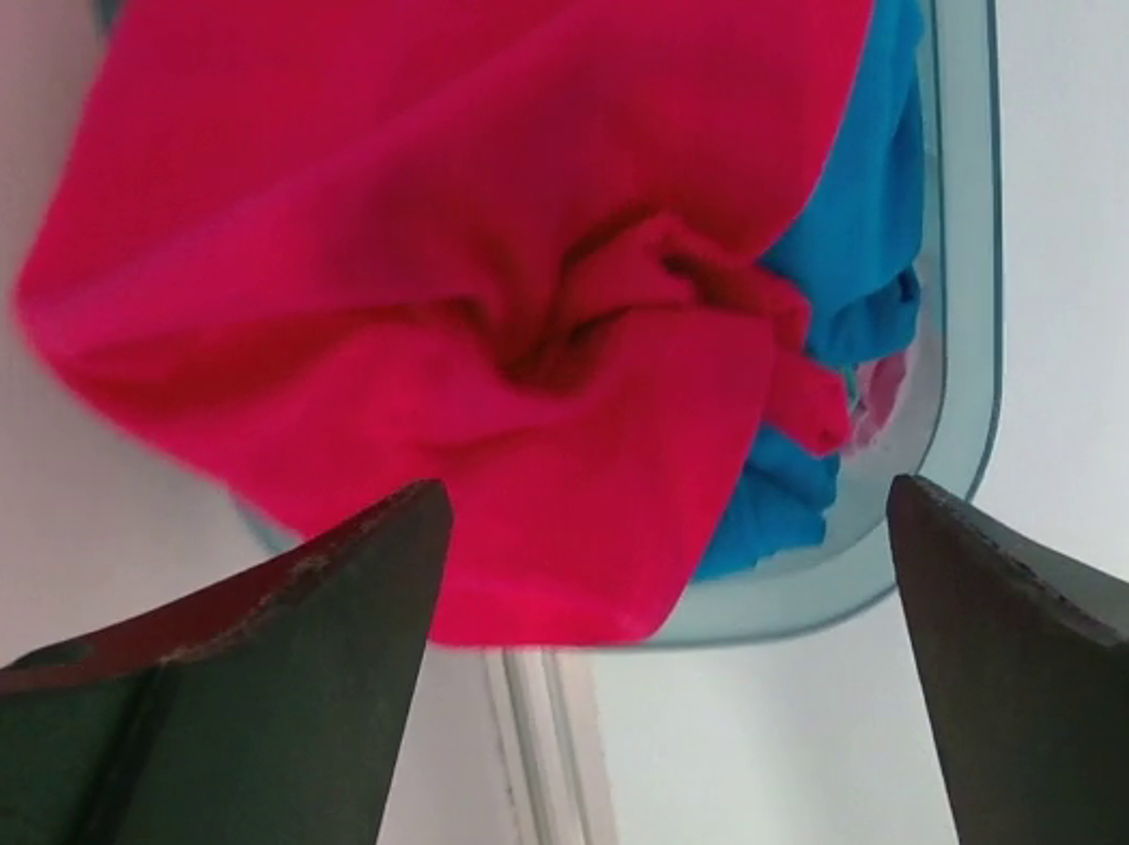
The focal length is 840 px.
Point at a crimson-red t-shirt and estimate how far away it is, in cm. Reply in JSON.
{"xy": [411, 198], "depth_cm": 16.8}
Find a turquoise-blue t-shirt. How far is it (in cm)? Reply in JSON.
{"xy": [872, 198], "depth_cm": 19.3}
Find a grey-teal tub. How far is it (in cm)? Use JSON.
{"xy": [958, 198], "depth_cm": 20.5}
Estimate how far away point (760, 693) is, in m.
0.326
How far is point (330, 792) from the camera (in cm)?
10.1
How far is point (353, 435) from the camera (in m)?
0.207
